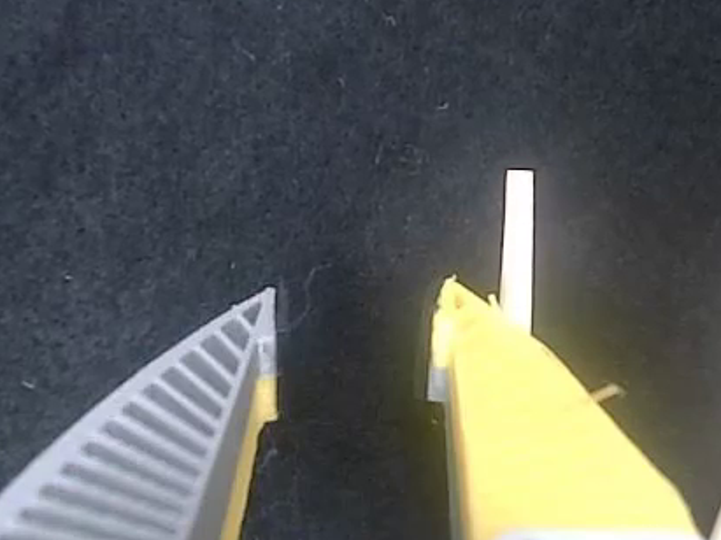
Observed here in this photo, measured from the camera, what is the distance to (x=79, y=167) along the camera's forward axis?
130mm

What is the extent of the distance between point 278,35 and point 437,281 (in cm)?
5.0

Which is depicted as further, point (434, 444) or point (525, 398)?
point (434, 444)

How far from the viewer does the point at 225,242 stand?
0.135m

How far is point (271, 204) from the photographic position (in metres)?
0.134

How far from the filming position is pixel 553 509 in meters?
0.087

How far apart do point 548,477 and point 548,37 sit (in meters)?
0.078

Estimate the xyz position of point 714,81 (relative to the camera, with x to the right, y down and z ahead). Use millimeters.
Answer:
(63, -34, 140)

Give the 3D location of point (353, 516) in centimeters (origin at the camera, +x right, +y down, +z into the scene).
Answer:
(-0.1, 4.3, 14.4)

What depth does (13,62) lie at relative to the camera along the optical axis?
0.127 metres

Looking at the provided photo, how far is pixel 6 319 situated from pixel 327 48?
6.9 cm

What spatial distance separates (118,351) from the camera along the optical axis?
13.5cm

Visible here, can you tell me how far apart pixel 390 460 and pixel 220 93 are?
0.070 meters

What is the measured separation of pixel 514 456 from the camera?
9.5 cm

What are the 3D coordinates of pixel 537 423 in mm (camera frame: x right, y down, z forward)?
(22, 19, 101)

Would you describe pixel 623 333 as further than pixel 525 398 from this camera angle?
Yes

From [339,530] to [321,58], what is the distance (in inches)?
3.21

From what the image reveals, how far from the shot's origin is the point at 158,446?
0.311ft

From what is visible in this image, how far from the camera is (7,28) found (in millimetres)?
126
